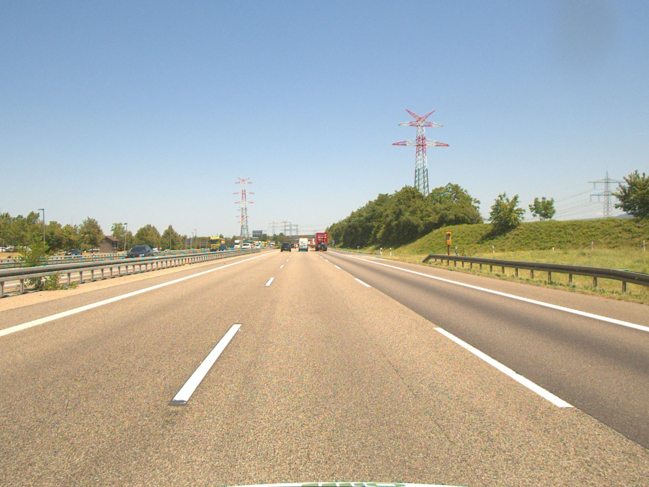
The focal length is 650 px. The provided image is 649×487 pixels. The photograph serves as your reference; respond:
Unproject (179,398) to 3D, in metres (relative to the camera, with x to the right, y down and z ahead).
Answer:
(-1.42, 1.45, 6.44)

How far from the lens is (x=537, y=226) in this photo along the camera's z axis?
78.2m

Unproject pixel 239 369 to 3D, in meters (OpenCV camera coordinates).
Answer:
(-1.04, 1.47, 7.98)

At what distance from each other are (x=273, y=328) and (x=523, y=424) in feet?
21.8

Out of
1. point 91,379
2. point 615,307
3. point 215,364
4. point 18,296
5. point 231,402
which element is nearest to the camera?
point 231,402

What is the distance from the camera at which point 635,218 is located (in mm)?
67493

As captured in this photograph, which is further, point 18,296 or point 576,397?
point 18,296

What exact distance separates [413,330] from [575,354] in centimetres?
314

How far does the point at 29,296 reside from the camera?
18.5m

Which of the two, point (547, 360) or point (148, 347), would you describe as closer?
point (547, 360)

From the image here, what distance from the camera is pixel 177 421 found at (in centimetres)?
566

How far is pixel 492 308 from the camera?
1575 cm

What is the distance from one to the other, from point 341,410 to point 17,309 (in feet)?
36.1

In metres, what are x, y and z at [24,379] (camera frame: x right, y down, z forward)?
(-3.32, 1.43, 7.22)

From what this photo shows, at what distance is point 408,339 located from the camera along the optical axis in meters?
10.6

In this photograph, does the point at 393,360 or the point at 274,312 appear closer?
the point at 393,360

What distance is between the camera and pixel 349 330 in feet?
38.4

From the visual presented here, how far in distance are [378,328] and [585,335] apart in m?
3.55

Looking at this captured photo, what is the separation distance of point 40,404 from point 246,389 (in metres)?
1.98

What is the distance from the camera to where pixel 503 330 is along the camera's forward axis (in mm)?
11842

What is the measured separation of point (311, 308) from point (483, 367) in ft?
25.7

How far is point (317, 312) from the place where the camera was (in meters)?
14.7

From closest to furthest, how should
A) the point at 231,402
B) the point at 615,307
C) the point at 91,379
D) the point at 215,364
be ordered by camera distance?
1. the point at 231,402
2. the point at 91,379
3. the point at 215,364
4. the point at 615,307
